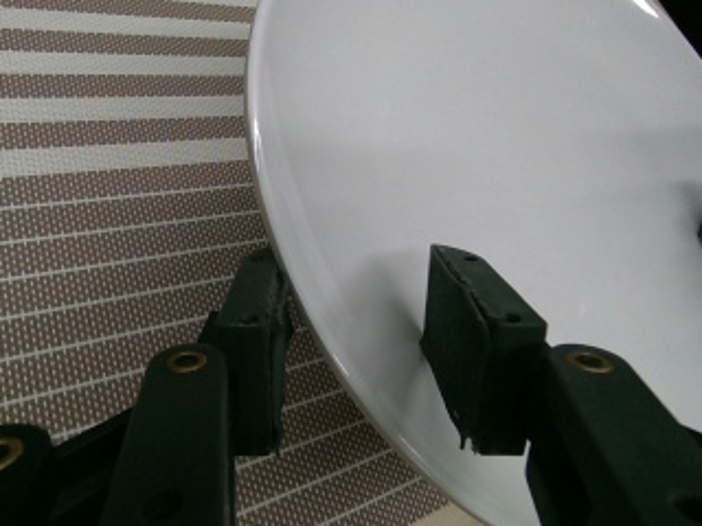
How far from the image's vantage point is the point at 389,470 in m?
0.172

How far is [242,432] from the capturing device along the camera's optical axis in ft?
0.245

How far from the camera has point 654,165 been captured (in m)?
0.180

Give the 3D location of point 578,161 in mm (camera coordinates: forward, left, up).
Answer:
(167, -77, 35)

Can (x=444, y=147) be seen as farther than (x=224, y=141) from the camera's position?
No

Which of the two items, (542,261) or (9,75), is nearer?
(542,261)

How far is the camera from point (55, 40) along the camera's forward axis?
0.600 feet

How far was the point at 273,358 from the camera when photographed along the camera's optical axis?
7.7 cm

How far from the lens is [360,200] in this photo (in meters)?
0.108

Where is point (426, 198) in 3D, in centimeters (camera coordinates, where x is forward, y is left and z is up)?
(12.5, -1.9, 1.7)

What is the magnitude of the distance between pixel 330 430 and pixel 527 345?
11.0 centimetres

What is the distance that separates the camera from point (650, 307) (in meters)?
0.157

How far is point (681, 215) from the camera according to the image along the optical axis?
0.178 metres

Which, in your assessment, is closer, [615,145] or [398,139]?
[398,139]

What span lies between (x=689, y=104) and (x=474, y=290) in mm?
167

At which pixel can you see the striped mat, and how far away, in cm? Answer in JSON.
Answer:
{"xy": [20, 198], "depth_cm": 15.4}

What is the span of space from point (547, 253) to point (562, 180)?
3.1 centimetres

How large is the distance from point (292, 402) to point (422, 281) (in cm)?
7.9
